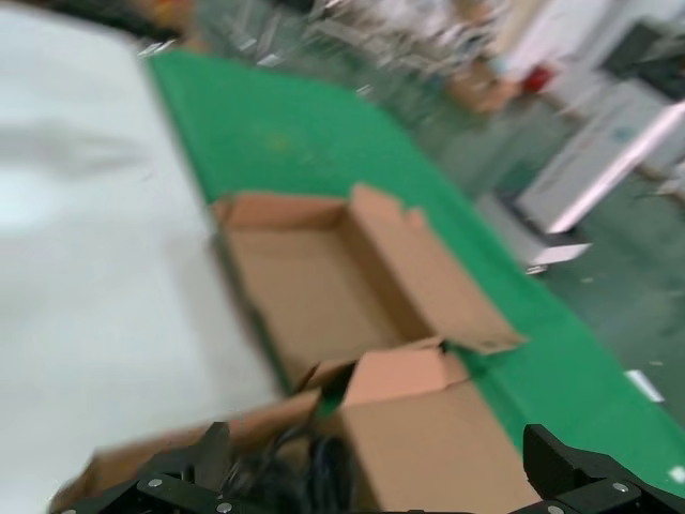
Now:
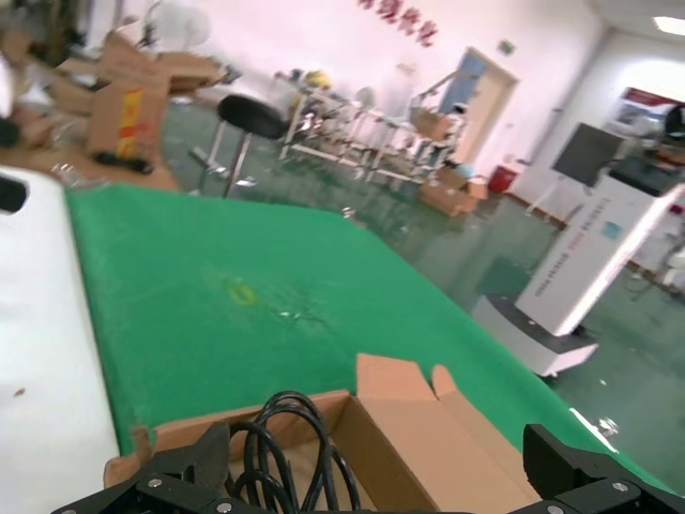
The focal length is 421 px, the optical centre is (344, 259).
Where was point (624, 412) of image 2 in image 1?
[600, 306]
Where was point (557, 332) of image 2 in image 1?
[551, 229]
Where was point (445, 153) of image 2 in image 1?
[482, 43]
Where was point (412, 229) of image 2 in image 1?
[435, 123]
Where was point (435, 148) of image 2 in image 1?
[471, 36]
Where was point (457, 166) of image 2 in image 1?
[492, 58]
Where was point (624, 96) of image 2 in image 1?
out of view
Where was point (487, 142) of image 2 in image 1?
[530, 33]
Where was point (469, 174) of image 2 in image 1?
[503, 68]
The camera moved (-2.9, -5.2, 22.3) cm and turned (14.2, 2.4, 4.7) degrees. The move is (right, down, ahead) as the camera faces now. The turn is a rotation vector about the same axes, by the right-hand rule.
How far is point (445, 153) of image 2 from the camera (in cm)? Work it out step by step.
Same point in image 1: (482, 43)
Lens distortion: small
Without the rotation = (482, 43) rotated by (-14.2, -2.4, -4.7) degrees = (439, 155)
Parallax in x = 439 - 445 = -6 px, too small to triangulate
Depth: about 552.2 cm
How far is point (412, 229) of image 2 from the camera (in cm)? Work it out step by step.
Same point in image 1: (435, 123)
Lens distortion: small
Without the rotation = (435, 123) rotated by (-14.2, -2.4, -4.7) degrees = (406, 226)
Parallax in x = 406 - 412 = -6 px, too small to triangulate
Depth: about 400.3 cm
